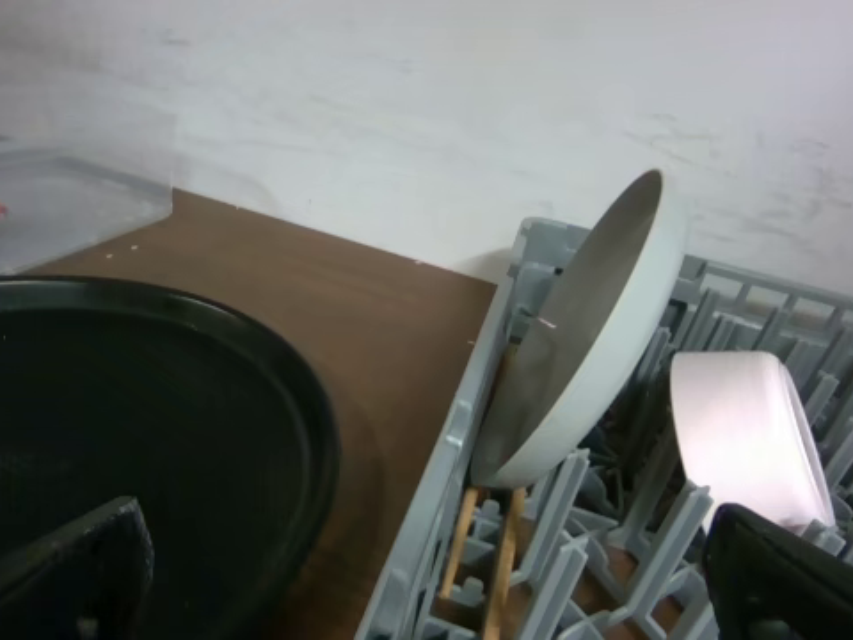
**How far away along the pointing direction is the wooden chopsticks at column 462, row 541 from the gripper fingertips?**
about 15.1 centimetres

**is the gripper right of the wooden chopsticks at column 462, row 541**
no

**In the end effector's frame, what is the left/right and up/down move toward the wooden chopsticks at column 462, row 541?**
2.1 centimetres right, then 15.6 centimetres down

